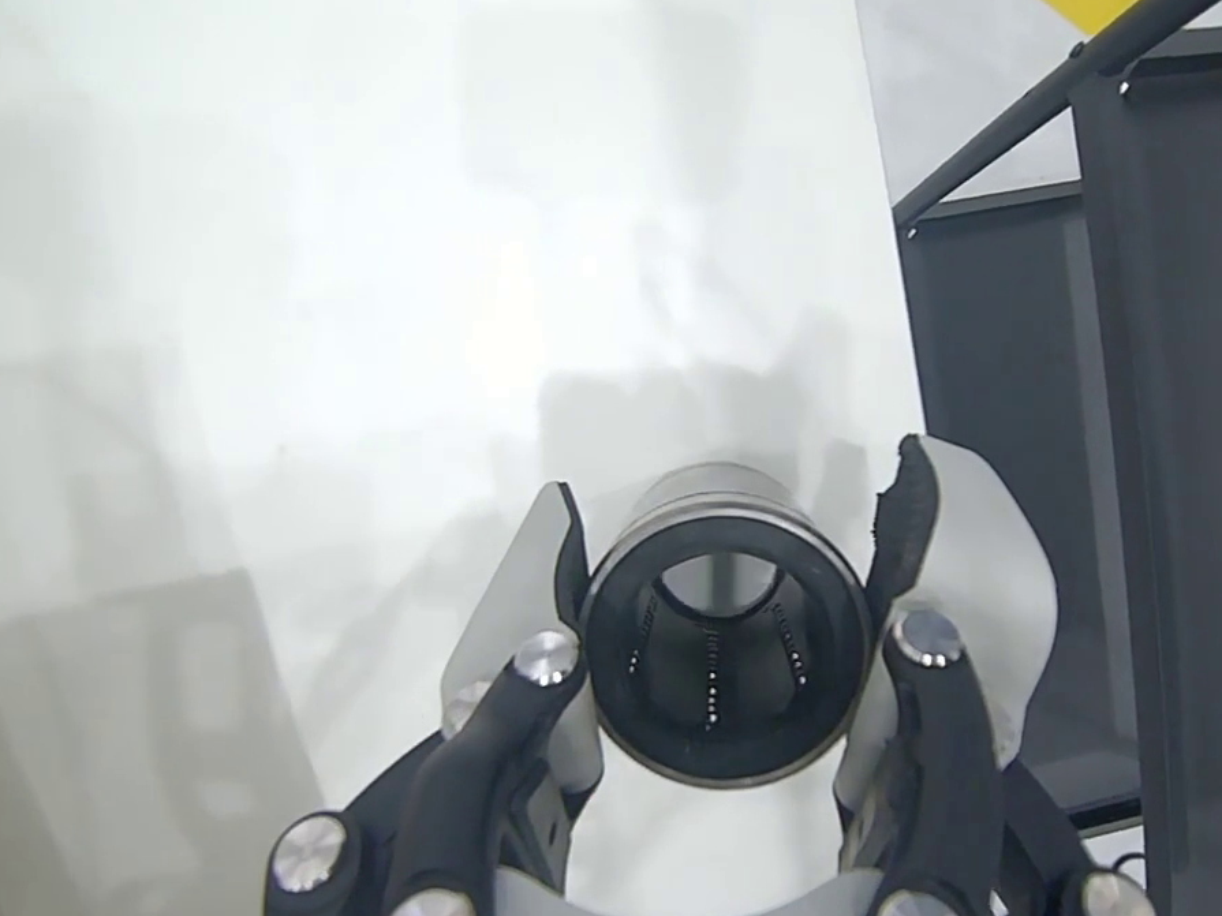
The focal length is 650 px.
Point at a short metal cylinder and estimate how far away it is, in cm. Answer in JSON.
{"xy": [743, 695], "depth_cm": 12.3}
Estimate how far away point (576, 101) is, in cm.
15.6
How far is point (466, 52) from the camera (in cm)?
15.2
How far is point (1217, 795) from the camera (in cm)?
43.8
